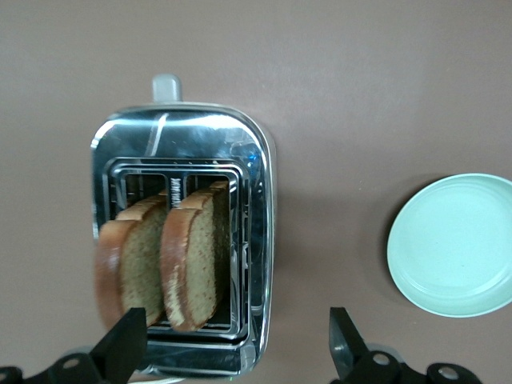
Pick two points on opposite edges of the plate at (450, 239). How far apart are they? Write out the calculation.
True size ≈ 19.4 cm
Edges: (449, 177), (449, 316)
Apparent size = 316 − 177 = 139 px
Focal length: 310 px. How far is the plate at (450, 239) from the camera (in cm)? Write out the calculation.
Distance from the camera = focal length × true size ÷ apparent size = 310 × 19.4 ÷ 139 = 43.3 cm
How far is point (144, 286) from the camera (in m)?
0.250
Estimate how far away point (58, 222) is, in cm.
46.2
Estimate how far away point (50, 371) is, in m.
0.100
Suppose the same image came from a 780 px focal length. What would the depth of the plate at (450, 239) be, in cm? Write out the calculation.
Distance from the camera = focal length × true size ÷ apparent size = 780 × 19.4 ÷ 139 = 108.9 cm
